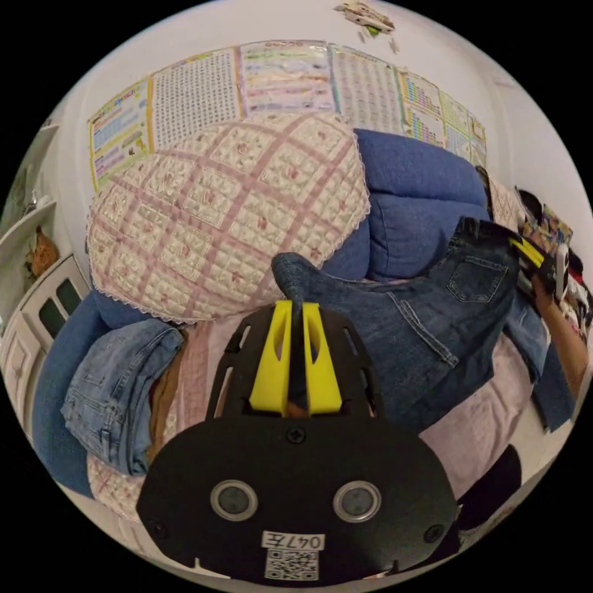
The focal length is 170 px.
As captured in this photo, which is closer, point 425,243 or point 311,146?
point 311,146

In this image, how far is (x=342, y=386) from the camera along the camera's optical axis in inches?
2.67

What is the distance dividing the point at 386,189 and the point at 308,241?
397 millimetres

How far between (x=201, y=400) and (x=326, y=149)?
78.8cm

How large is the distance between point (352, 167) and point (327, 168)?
0.095 meters

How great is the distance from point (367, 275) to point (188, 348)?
70.9 centimetres

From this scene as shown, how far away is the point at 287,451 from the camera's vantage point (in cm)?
4.2

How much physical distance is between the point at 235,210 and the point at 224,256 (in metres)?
0.129

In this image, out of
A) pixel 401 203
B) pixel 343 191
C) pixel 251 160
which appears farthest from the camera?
pixel 401 203

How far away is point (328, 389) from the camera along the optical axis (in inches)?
2.65

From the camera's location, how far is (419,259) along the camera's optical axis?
0.595 meters

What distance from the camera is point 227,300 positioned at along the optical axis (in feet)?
1.688

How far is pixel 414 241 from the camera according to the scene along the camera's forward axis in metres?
0.566

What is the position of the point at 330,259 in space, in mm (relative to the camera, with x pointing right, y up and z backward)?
(94, 134, -533)

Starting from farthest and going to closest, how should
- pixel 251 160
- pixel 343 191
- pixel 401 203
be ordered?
pixel 401 203
pixel 343 191
pixel 251 160

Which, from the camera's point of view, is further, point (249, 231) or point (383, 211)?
point (383, 211)

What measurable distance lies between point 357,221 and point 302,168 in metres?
0.233

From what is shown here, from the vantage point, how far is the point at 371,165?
492 mm

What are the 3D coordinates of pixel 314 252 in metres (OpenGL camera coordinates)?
(0.041, 0.145, -0.499)

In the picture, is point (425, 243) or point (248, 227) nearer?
point (248, 227)

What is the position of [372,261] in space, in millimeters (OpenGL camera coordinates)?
(283, 160, -641)

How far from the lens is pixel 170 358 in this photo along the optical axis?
419mm

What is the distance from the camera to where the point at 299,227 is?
464 millimetres
